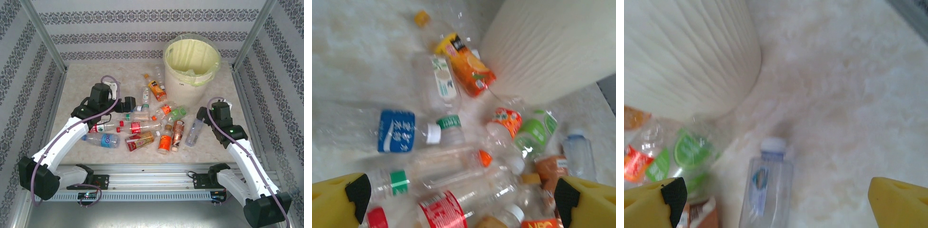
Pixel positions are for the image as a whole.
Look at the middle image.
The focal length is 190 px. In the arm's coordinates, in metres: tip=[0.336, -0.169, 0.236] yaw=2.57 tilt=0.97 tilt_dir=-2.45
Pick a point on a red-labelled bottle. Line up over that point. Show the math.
Red-labelled bottle: pixel (442, 209)
Going straight down, the gripper lands at: (401, 197)
Error right in the image ≈ 0.045 m
Error up in the image ≈ -0.015 m
Image right, in the arm's axes = (cos(yaw), sin(yaw)) = (cos(2.57), sin(2.57)) = (-0.841, 0.541)
Image up, in the arm's axes = (-sin(yaw), cos(yaw)) = (-0.541, -0.841)
Move = error right × image right + error up × image up = 0.045 × (-0.841, 0.541) + (-0.015) × (-0.541, -0.841) = (-0.030, 0.037) m
New position = tip + move = (0.336, -0.169) + (-0.030, 0.037) = (0.306, -0.132) m
Length of the move = √((-0.030)² + 0.037²) = 0.048 m
Lined up before the move (within 0.02 m)? 0.048 ≥ 0.02, so no
